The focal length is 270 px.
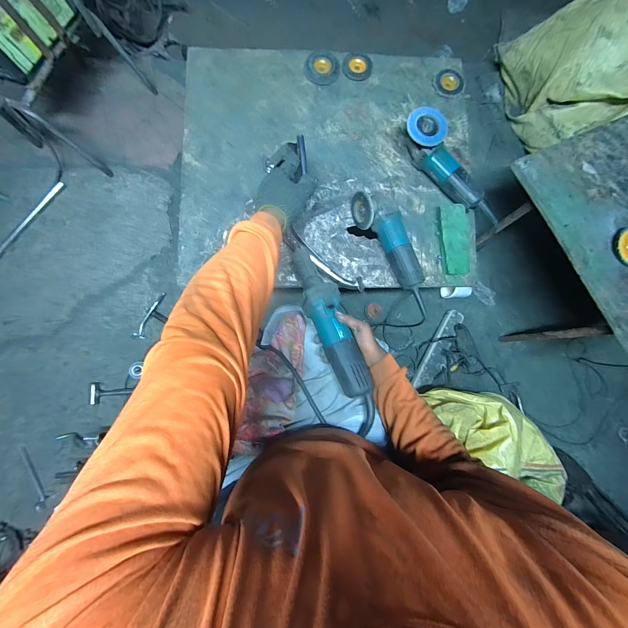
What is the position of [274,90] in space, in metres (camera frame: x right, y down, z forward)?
(-0.105, -0.598, 0.729)

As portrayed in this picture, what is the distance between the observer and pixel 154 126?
1073mm

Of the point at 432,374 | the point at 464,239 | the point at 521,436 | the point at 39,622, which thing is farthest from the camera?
the point at 432,374

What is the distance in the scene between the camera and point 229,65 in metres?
0.737

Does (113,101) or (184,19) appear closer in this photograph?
(113,101)

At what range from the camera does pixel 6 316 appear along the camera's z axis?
1015mm

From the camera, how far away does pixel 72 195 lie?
3.410ft

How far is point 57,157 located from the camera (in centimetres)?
102.6

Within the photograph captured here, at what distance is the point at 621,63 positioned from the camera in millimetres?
840

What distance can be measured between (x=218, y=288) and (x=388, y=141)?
2.228 feet

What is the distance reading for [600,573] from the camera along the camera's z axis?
0.623ft

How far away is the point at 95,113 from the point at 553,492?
2.072 metres

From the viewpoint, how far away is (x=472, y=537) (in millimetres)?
224

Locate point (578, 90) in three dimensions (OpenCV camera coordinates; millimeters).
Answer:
(886, -751, 912)

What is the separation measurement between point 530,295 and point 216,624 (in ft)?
4.525

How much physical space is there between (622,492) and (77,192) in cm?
233.6

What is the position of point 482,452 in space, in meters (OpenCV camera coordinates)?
(0.470, 0.387, 0.758)

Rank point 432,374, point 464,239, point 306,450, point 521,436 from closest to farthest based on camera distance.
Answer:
1. point 306,450
2. point 464,239
3. point 521,436
4. point 432,374

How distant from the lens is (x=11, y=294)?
1.022 meters

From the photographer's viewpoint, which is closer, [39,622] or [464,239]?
[39,622]

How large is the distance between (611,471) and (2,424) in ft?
7.433

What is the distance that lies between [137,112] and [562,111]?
5.242ft
